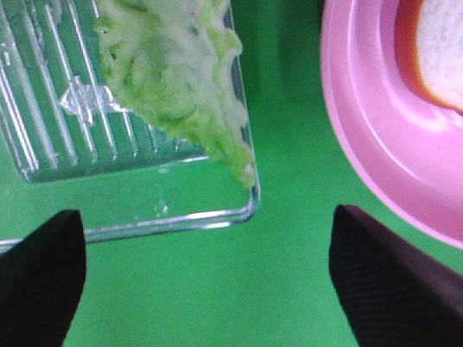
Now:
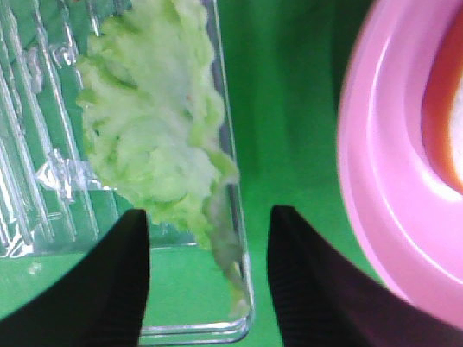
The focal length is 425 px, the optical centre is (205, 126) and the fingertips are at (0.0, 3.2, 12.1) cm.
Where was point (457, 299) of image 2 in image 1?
[423, 197]
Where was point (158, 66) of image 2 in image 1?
out of view
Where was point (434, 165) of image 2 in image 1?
[405, 77]
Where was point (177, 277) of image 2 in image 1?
[189, 184]
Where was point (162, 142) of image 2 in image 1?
[172, 60]
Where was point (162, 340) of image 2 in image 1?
[178, 226]
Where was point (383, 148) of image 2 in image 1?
[362, 64]
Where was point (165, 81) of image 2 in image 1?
[172, 1]
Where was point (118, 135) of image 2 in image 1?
[132, 58]
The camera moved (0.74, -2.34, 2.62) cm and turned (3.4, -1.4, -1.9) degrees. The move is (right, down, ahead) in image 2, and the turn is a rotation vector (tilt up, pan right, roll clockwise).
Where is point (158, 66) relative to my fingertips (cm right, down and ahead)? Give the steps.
Same point in image 1: out of view, so can't triangulate
Depth by eye ≈ 15.8 cm
Right of the camera = (x − centre x) × depth / focal length = (158 − 205) × 15.8 / 425 = -1.7 cm
Down from the camera = (y − centre y) × depth / focal length = (66 − 126) × 15.8 / 425 = -2.2 cm
From the fingertips = (right, down, depth) − fingertips = (-1.7, -2.2, 15.8) − (0.0, 3.2, 12.1) = (-1.7, -5.4, 3.7) cm
Would the fingertips close on that exact spot? no
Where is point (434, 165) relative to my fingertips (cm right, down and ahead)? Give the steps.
Same point in image 1: (405, 77)
Lens distortion: small
Corrected for the turn = (405, 77) rotated by (-3.4, 1.4, 1.9) degrees = (418, 109)
Shift in y = 109 − 165 = -56 px
Pixels from centre = 109 − 126 = -17 px
Depth = (focal length × move down − pixels from centre × move ahead) / shift = (425 × (-2.34) − (-17) × 2.62) / (-56) = (-994.5 − (-44.54)) / (-56) = -949.96 / (-56) = 17.0 cm
Right of the camera = (x − centre x) × depth / focal length = (434 − 205) × 17.0 / 425 = 9.2 cm
Down from the camera = (y − centre y) × depth / focal length = (165 − 126) × 17.0 / 425 = 1.6 cm
From the fingertips = (right, down, depth) − fingertips = (9.2, 1.6, 17.0) − (0.0, 3.2, 12.1) = (9.2, -1.6, 4.9) cm
Would the fingertips close on that exact spot? no
